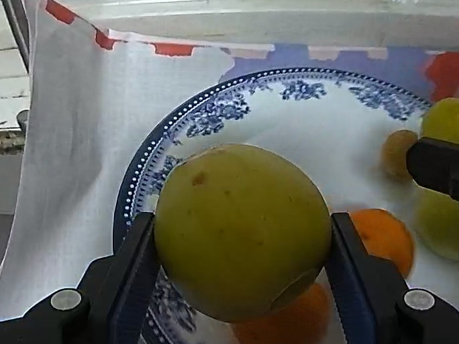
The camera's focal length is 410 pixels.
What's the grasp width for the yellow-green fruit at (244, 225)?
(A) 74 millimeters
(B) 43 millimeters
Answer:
(B)
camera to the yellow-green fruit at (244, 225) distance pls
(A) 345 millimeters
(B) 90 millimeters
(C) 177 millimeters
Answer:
(B)
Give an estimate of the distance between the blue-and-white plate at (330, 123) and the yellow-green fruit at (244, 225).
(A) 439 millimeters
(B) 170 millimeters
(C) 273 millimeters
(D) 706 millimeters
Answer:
(B)
